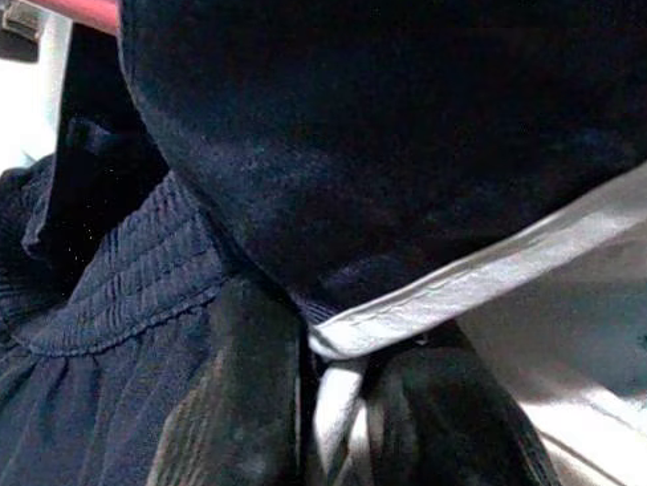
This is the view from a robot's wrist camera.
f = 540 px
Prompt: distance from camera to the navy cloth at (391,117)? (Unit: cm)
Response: 5.7 cm or so.

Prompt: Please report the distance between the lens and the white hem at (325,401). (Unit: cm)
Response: I'd estimate 6.8 cm.

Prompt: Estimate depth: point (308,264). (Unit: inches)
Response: The depth is 2.7 in.

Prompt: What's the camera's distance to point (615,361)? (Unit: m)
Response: It's roughly 0.096 m from the lens.

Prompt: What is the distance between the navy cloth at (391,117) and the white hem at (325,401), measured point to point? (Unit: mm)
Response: I get 36 mm.

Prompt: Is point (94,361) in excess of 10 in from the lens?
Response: Nope

